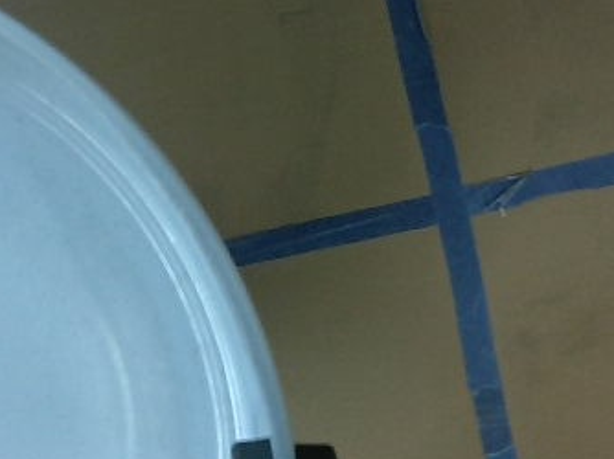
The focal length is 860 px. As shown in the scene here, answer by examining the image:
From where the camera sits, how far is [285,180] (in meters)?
0.269

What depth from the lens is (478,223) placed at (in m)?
0.272

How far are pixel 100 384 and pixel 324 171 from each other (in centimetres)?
10.2

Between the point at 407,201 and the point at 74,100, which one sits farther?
the point at 407,201

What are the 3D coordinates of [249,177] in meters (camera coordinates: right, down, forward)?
(-0.018, -0.017, 0.269)

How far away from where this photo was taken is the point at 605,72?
263mm

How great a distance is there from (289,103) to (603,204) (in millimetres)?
101

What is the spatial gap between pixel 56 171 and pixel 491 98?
0.134 metres

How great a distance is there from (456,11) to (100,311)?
0.138m

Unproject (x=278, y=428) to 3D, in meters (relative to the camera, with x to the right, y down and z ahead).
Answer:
(-0.005, 0.037, 0.159)

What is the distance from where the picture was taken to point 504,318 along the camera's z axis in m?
0.279

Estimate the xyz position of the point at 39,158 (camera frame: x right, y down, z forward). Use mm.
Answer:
(-65, -17, 202)

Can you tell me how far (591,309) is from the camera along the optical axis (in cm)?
27.8

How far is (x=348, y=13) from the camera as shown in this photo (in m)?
0.258

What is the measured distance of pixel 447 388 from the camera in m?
0.284

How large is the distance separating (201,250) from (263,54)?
0.316ft

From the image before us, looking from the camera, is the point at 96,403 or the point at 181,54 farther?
the point at 181,54

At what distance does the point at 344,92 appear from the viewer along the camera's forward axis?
26.3cm

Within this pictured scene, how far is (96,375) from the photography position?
0.663 feet

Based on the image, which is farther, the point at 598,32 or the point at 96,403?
the point at 598,32
